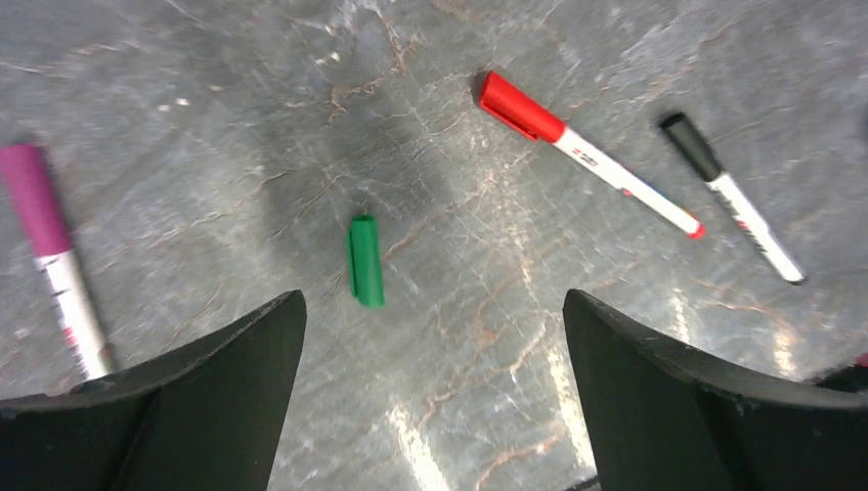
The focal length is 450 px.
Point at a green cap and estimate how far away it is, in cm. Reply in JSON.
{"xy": [362, 248], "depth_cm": 19.6}
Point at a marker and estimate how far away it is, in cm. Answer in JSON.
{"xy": [677, 127], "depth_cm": 20.4}
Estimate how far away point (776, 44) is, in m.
0.211
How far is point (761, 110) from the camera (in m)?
0.221
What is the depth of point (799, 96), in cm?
22.3
